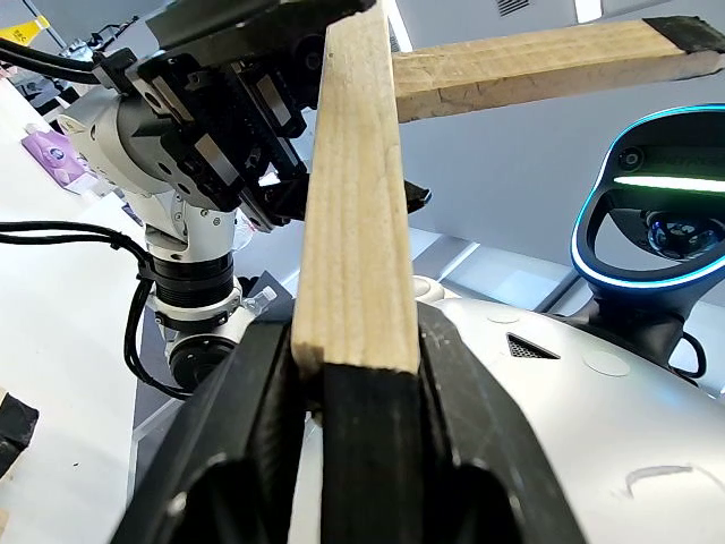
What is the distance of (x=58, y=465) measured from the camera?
10.11 inches

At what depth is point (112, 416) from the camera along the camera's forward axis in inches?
13.85

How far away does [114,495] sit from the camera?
285 millimetres

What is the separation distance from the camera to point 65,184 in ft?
2.334

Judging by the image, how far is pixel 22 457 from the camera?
0.770 ft
